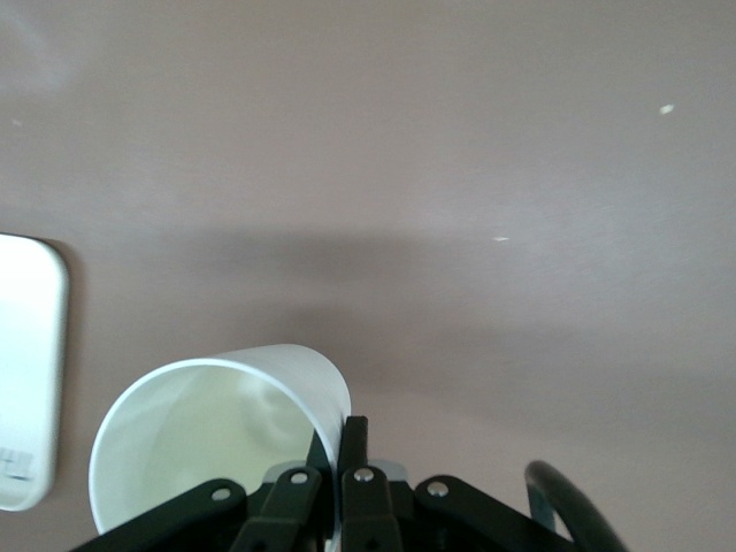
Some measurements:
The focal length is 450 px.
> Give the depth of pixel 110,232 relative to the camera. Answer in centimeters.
33.9cm
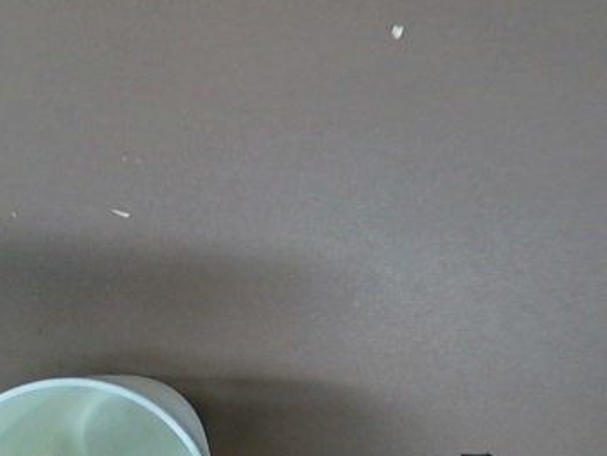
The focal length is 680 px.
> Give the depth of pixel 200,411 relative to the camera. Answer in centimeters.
24.4cm
